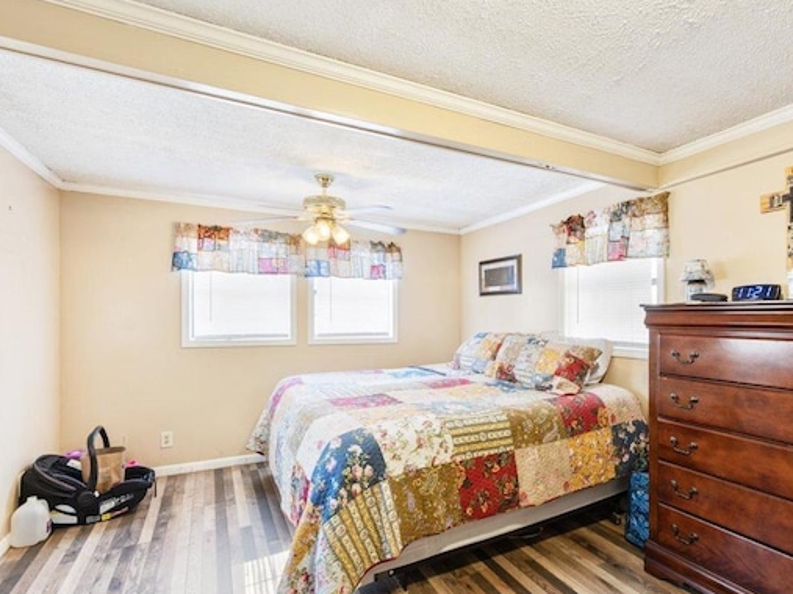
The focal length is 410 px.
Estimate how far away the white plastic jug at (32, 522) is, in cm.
243.9
